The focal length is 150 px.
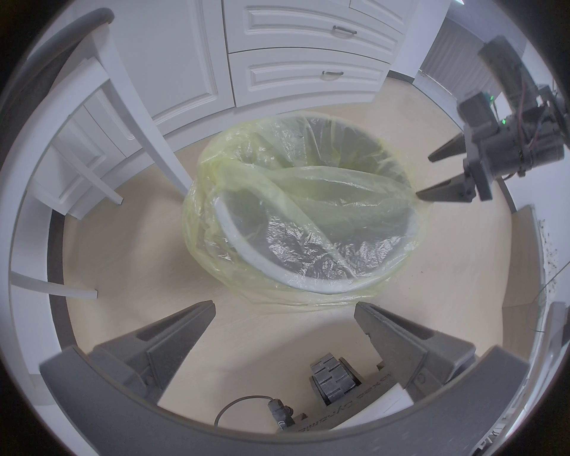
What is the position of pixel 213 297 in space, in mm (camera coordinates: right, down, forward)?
(-164, 158, 316)

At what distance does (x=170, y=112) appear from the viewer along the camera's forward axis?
1.042 feet

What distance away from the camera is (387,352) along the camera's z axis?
54mm

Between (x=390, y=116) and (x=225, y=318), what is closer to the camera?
(x=225, y=318)

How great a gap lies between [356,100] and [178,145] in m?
0.87

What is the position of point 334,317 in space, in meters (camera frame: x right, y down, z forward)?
(0.117, 0.209, 0.320)

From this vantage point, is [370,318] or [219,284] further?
[219,284]

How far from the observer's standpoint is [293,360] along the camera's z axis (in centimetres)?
28.2

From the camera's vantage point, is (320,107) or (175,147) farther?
(320,107)

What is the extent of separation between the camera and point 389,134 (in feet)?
1.89

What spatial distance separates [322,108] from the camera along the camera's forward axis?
22.90 inches

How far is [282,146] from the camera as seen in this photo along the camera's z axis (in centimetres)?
16.8

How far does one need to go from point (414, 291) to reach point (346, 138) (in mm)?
459

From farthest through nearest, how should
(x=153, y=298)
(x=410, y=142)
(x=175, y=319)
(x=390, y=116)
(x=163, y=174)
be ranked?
(x=390, y=116)
(x=410, y=142)
(x=163, y=174)
(x=153, y=298)
(x=175, y=319)

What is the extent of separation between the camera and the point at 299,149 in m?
0.18

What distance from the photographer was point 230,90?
1.178 ft

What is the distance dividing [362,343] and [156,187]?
0.74 m

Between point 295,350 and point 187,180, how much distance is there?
0.42 meters

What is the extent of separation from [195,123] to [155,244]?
0.40 meters

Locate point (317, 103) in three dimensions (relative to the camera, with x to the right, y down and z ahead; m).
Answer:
(0.146, -0.558, 0.565)

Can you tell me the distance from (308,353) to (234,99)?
0.75 m

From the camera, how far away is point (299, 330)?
30.7 centimetres

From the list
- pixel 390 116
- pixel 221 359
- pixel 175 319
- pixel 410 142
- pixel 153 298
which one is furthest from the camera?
pixel 390 116
